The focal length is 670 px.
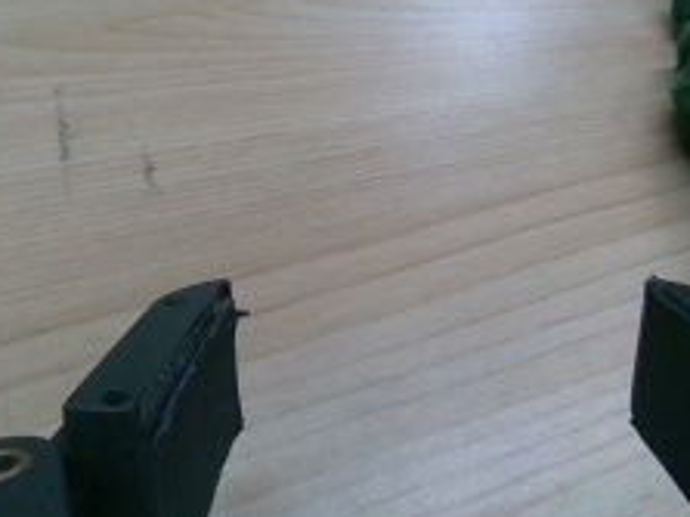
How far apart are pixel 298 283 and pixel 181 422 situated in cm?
8.9

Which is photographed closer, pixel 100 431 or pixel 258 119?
pixel 100 431

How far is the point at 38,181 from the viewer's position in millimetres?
174

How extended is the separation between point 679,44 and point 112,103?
17.8 centimetres

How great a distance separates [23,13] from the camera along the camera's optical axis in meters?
0.213

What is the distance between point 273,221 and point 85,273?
0.047m

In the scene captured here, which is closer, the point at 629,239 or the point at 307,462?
the point at 307,462

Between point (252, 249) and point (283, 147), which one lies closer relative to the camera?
point (252, 249)

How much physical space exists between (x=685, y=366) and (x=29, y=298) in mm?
135

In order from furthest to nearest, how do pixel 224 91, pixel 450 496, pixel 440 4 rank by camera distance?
pixel 440 4 → pixel 224 91 → pixel 450 496

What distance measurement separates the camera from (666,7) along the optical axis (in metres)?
0.242

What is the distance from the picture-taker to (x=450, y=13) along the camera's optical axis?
230 millimetres

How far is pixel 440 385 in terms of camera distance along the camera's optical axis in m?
0.149

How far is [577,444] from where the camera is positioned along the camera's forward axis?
0.469 ft

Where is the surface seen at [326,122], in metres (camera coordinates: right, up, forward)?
(-0.005, 0.039, 0.195)

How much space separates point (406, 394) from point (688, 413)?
0.228 feet

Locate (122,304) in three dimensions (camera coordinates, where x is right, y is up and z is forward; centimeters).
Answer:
(-5.1, -1.1, 15.5)

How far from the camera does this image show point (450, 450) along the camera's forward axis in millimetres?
140

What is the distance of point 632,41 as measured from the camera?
9.03 inches

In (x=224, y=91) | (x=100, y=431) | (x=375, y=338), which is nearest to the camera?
(x=100, y=431)

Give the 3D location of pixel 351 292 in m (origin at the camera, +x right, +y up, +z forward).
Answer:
(0.002, -0.008, 0.161)

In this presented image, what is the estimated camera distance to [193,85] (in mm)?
200

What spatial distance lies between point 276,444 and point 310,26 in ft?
0.459
